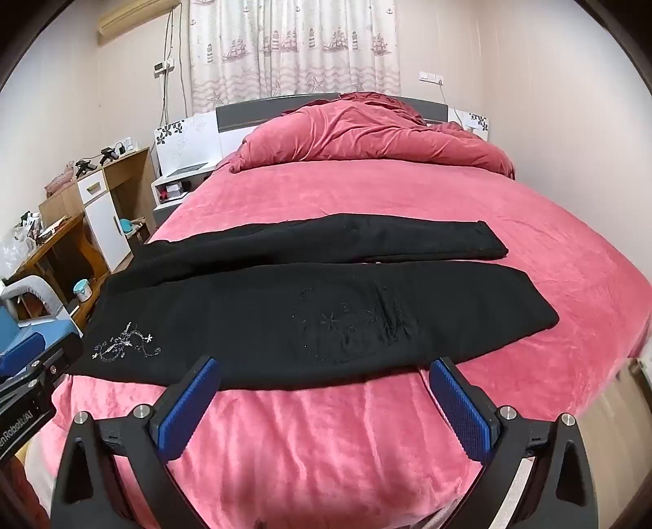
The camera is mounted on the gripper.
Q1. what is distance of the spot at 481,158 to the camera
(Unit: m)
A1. Around 1.080 m.

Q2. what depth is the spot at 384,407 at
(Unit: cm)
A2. The depth is 23.5 cm.

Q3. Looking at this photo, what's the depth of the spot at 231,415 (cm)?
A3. Looks like 23.0 cm.

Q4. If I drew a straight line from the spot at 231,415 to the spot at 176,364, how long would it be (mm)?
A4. Estimated: 101 mm.

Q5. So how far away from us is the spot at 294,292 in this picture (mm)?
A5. I'd say 354 mm.

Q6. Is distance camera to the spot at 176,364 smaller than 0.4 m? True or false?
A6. true

